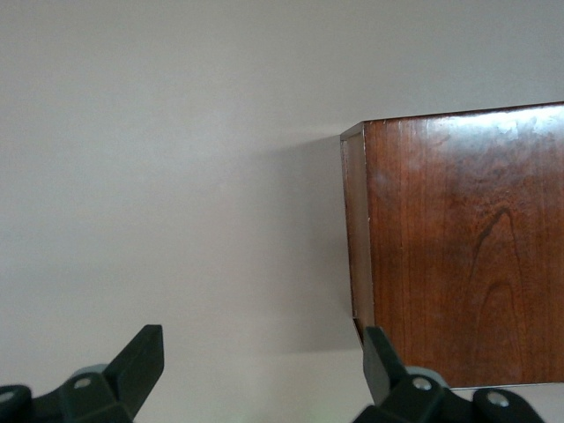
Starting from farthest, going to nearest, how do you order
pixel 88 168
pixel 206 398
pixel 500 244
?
1. pixel 206 398
2. pixel 88 168
3. pixel 500 244

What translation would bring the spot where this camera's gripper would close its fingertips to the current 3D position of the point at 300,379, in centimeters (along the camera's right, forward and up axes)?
(4.1, 50.9, -26.2)

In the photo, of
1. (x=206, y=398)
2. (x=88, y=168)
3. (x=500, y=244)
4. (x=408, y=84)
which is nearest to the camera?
(x=500, y=244)

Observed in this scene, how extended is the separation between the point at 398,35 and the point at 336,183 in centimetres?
27.0

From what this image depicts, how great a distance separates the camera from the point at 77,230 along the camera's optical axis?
64.7 cm

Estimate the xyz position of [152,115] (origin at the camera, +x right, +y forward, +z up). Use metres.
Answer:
(-0.238, 0.610, 0.180)

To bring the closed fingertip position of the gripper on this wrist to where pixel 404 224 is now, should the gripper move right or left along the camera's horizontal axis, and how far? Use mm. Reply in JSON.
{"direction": "right", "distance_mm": 151}

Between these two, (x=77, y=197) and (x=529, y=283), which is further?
(x=77, y=197)

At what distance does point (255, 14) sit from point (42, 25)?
0.374 m

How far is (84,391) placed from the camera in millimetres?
103

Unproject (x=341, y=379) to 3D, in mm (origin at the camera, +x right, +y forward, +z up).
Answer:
(112, 669, -323)

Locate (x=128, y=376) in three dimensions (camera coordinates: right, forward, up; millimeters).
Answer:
(-54, 116, -55)

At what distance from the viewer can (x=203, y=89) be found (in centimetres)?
60.0

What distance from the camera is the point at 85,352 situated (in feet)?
2.242

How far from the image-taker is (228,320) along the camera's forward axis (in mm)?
661

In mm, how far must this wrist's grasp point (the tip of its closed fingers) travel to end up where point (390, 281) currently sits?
283

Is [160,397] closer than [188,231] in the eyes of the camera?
No

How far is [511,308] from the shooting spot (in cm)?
40.9

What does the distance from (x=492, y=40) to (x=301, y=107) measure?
336 mm

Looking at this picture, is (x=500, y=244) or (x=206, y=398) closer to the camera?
(x=500, y=244)

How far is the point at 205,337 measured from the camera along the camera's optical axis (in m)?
0.669

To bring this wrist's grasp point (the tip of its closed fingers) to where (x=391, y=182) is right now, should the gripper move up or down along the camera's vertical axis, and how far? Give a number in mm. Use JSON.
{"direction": "up", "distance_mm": 100}

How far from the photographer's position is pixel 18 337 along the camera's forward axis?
0.684m

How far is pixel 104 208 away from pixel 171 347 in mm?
300

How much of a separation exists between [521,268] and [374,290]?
175mm

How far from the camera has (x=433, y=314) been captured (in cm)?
41.4

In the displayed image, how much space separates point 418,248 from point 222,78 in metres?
0.431
